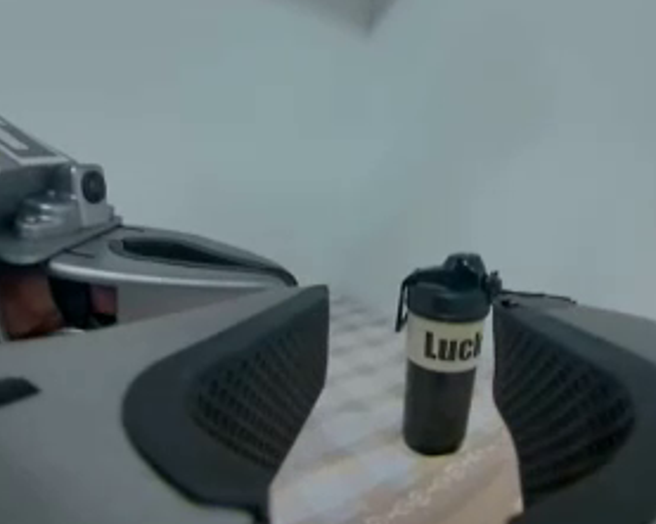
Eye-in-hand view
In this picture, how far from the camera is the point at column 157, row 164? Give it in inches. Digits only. 27.1
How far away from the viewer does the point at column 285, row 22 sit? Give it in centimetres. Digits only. 72.8
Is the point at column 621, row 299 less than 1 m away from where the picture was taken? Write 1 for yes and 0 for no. 1
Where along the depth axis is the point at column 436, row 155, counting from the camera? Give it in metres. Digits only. 0.673
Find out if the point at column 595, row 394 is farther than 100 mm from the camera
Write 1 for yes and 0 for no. 0
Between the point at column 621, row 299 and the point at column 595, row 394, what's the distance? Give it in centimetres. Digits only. 49.5
